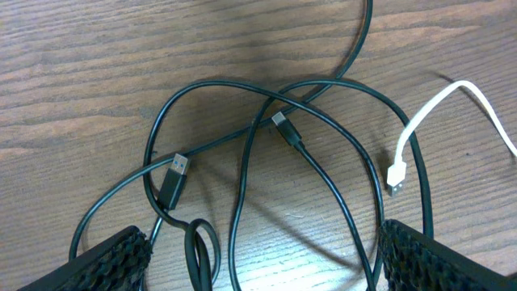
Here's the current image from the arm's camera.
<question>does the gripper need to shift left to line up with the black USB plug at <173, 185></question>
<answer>yes</answer>
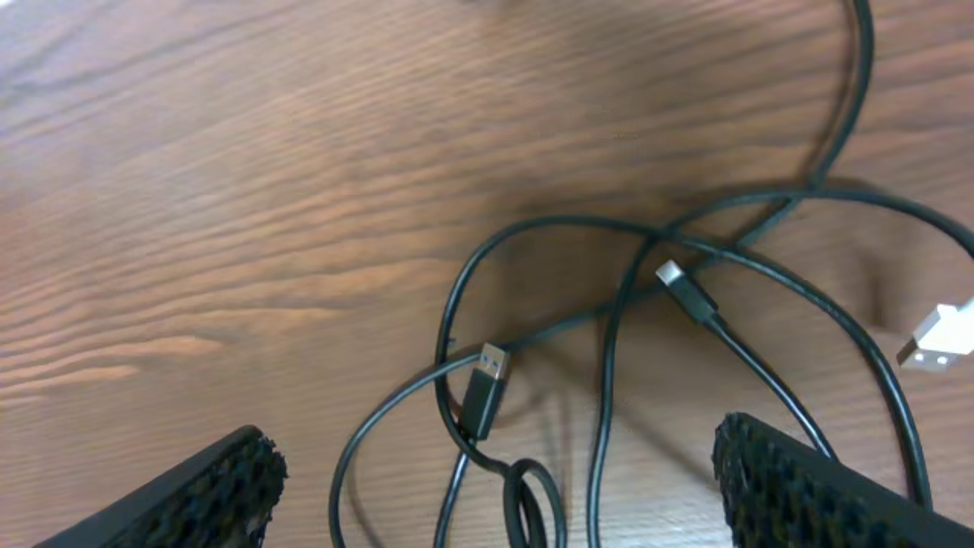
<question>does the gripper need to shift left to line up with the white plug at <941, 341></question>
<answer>no</answer>
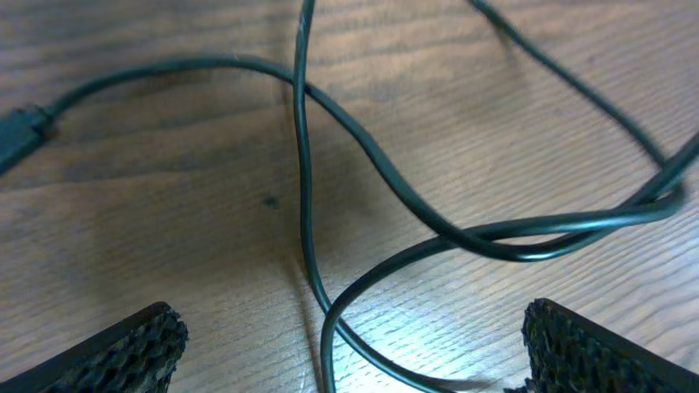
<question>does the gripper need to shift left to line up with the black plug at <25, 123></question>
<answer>yes</answer>
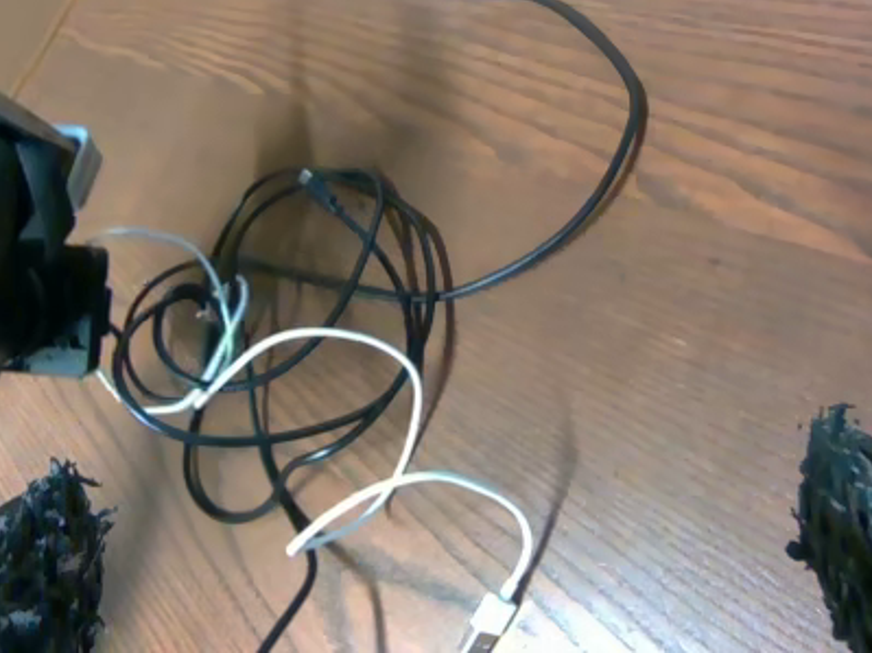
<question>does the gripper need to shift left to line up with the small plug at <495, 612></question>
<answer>no</answer>
